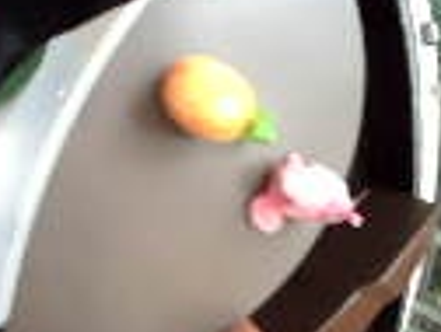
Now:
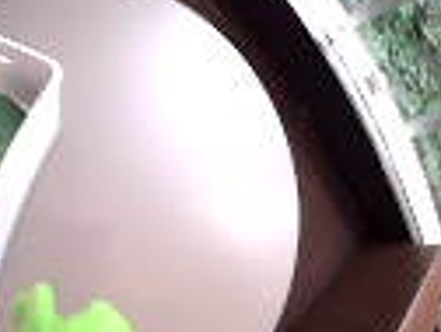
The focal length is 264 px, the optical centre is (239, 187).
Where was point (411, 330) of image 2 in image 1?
[393, 277]
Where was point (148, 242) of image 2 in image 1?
[220, 153]
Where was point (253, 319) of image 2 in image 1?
[292, 242]
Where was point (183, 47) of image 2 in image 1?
out of view
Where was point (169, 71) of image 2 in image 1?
out of view
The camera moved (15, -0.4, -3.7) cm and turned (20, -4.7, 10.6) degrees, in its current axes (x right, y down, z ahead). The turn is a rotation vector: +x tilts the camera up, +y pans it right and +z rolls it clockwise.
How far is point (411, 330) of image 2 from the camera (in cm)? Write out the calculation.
Same point in image 1: (393, 277)
Lens distortion: too large to triangulate
Depth ≈ 72.8 cm
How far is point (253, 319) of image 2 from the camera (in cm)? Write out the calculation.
Same point in image 1: (292, 242)
Lens distortion: too large to triangulate
Depth ≈ 47.4 cm
